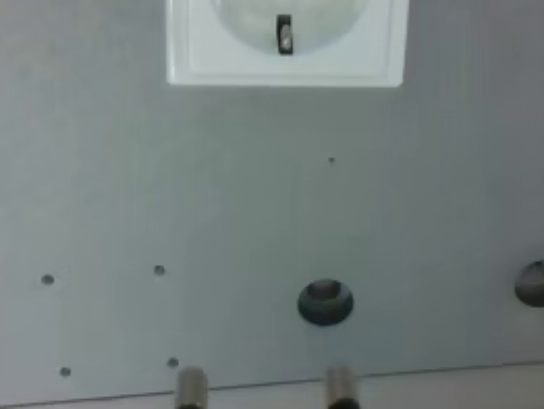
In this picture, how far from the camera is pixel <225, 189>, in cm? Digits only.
38.8

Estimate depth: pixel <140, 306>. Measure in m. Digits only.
0.407

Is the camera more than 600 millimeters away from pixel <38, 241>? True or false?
false

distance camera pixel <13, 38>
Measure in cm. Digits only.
36.4

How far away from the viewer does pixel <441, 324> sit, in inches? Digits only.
16.3

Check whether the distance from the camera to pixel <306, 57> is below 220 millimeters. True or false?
false

